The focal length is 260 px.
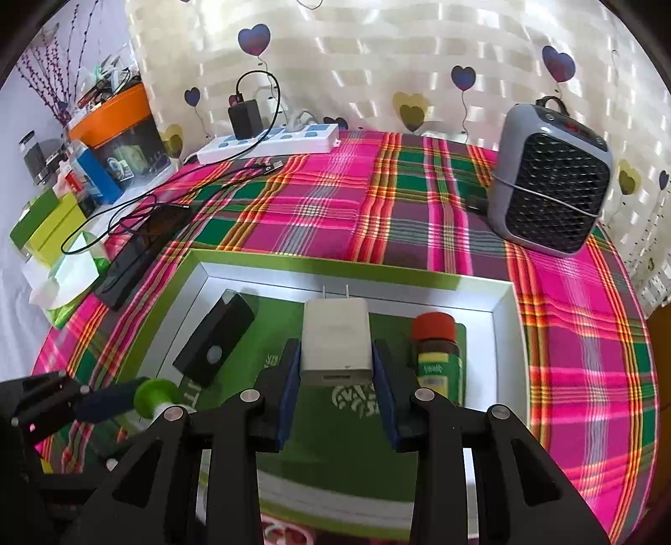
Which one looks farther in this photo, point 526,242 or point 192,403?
point 526,242

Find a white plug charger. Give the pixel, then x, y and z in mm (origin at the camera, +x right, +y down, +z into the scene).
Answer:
(336, 348), at (1, 29, 110)

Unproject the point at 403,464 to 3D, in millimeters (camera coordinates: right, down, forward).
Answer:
(38, 100, 111)

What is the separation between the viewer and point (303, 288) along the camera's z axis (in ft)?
0.609

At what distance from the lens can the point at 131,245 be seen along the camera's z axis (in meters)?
0.253

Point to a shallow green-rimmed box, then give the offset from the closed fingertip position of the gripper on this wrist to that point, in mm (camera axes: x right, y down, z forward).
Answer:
[503, 319], offset (109, -12, 11)

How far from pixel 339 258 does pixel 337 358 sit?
0.115 meters

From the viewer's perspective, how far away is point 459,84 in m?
0.277

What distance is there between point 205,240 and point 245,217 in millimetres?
50

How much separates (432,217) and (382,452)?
201mm

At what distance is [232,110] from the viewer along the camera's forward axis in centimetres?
33.0

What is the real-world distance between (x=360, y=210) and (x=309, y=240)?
0.061 metres

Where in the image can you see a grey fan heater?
[550,180]

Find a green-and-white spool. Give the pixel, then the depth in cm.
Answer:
(155, 396), 10.4 cm

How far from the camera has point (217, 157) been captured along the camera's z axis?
37.9cm

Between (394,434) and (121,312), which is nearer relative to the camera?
(394,434)

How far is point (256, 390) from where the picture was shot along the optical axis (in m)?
0.080

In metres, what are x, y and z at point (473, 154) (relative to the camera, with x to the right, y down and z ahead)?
(0.219, -0.199, 0.328)

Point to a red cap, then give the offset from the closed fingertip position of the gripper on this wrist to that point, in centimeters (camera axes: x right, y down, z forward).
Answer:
(433, 326), offset (5.3, -1.2, 0.1)

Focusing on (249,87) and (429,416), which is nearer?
(429,416)

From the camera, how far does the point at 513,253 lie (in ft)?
0.623

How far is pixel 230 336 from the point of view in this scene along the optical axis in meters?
0.160
